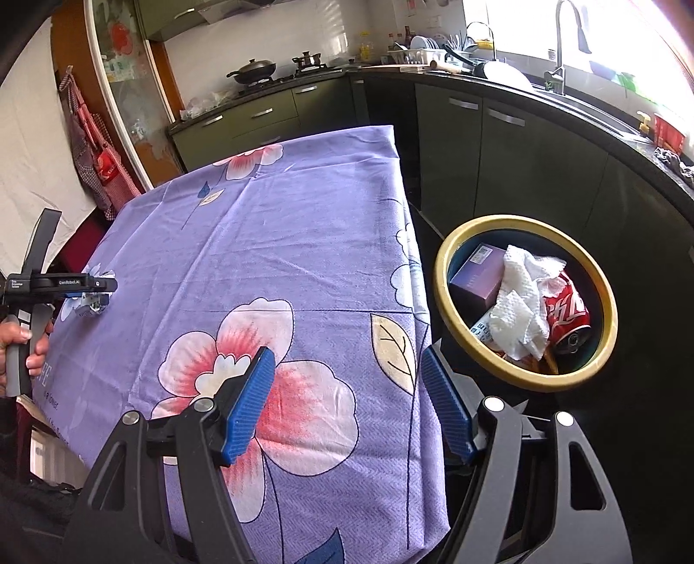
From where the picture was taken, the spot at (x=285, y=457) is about 13 cm away.
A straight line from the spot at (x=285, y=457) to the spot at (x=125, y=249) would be 45 cm long.
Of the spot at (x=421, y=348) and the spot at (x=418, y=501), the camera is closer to the spot at (x=418, y=501).
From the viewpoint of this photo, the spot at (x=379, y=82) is 104 cm away.
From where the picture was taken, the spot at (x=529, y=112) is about 40 cm away.
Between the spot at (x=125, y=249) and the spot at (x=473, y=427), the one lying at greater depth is the spot at (x=125, y=249).
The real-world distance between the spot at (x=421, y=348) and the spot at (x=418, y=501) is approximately 10 cm.
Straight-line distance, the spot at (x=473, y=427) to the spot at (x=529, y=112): 68 cm.
